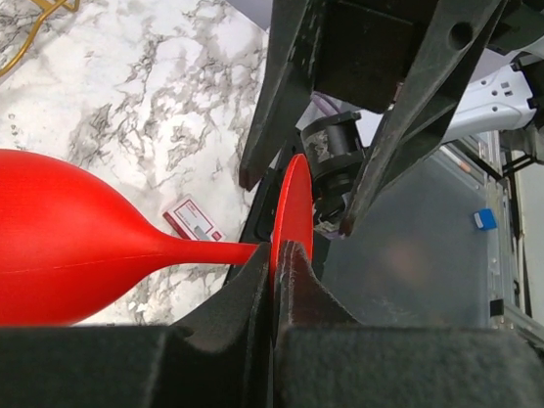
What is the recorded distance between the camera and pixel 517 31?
25.9 cm

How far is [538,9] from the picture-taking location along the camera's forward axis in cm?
24.6

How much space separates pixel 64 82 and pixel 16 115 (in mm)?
67

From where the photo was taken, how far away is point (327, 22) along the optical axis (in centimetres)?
18.1

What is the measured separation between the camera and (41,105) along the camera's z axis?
0.46 m

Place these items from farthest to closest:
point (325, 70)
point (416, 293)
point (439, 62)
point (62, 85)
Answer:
point (416, 293) > point (62, 85) > point (325, 70) > point (439, 62)

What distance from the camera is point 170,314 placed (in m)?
0.45

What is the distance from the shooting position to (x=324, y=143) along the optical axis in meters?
0.49

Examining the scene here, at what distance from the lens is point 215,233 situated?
1.643 feet

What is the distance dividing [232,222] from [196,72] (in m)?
0.22

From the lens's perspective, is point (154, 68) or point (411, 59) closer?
point (411, 59)

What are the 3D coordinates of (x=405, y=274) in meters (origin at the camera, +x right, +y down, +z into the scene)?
(0.217, 0.114, 0.674)

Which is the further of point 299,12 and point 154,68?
point 154,68

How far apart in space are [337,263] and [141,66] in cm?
37.1

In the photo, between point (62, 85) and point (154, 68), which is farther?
point (154, 68)

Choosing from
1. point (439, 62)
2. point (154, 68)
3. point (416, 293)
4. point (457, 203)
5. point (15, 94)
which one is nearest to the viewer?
point (439, 62)

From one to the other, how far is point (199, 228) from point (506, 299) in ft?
2.08

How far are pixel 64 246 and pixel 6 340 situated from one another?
0.12m

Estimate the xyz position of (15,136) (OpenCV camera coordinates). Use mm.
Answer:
(-253, -67, 432)

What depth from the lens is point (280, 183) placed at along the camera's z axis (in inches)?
23.13

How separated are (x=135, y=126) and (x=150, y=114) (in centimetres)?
2.7

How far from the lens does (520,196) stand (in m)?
2.50

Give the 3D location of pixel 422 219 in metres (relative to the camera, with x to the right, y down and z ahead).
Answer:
(0.273, 0.028, 0.751)
